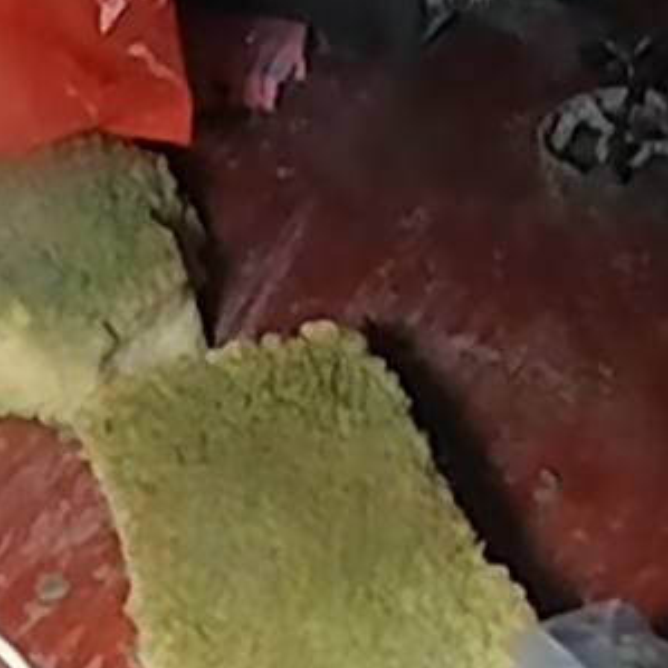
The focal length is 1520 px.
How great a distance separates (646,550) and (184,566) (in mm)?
140

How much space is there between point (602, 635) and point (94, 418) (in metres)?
0.159

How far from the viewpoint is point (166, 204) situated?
20.41 inches

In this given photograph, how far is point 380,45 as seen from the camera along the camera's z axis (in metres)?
0.636

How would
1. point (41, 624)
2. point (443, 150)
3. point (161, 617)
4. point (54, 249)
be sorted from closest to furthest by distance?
1. point (161, 617)
2. point (41, 624)
3. point (54, 249)
4. point (443, 150)

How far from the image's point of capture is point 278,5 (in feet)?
2.126

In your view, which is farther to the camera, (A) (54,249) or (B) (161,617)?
(A) (54,249)

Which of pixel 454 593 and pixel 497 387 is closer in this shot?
pixel 454 593

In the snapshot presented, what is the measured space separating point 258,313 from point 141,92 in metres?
0.085

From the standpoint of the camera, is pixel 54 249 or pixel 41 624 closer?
pixel 41 624

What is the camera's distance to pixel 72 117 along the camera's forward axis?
0.489m

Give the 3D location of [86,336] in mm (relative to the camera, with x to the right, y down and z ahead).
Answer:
(-75, 1, 466)

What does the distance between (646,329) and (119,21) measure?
0.674ft

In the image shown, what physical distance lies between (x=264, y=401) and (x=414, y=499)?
0.058 metres

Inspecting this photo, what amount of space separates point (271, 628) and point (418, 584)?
3.9cm

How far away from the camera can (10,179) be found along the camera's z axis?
515mm

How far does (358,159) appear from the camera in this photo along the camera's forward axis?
0.595 m

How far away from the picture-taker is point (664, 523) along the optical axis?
0.449 m

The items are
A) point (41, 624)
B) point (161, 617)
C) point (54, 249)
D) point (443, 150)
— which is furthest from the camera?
point (443, 150)

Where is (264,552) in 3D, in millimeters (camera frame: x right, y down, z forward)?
(-18, 57, 394)

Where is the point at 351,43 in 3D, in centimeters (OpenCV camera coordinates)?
(0.8, -12.3, 64.2)

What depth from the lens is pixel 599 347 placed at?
513 mm

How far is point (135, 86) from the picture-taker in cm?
51.5
